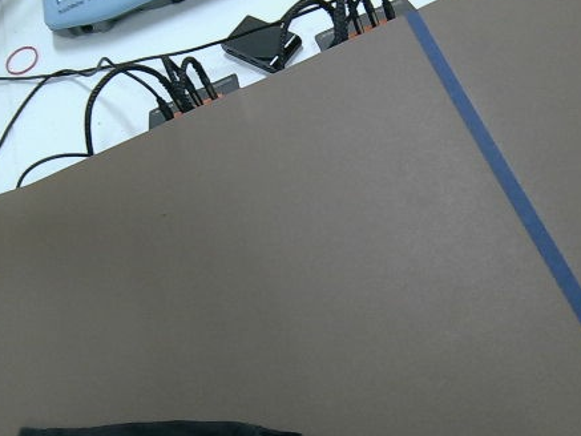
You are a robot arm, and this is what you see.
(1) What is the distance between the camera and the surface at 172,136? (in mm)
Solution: 467 millimeters
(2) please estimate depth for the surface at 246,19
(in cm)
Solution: 64.6 centimeters
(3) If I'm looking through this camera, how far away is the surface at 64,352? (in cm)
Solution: 40.0 centimeters
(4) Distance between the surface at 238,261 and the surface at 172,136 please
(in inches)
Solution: 4.9 inches
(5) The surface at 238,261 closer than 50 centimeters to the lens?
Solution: yes
